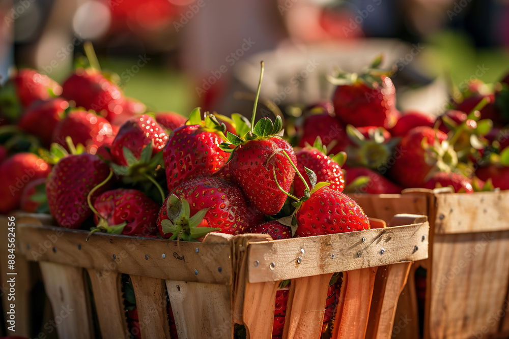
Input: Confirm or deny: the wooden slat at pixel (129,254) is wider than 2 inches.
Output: No.
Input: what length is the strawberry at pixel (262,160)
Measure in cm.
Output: About 7.1 centimeters.
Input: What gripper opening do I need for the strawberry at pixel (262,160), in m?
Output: About 0.030 meters.
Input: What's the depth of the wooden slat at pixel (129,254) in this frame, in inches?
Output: About 13.6 inches.
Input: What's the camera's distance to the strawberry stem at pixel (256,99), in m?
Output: About 0.342 meters.
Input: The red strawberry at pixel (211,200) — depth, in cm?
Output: About 33.3 centimeters.
